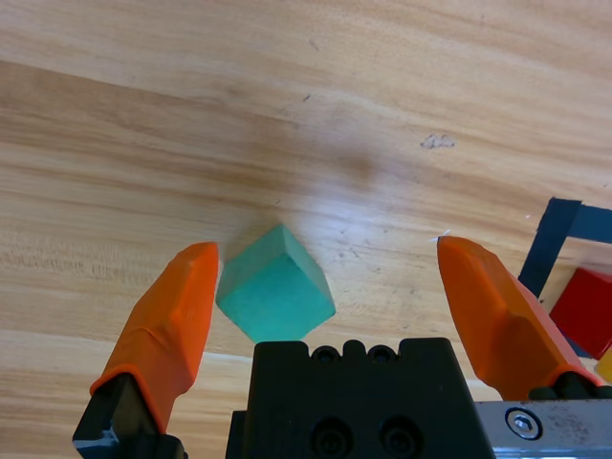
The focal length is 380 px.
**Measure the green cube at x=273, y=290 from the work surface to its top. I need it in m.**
0.041

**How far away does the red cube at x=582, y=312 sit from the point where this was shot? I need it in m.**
0.220

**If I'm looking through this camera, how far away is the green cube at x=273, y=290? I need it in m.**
0.168

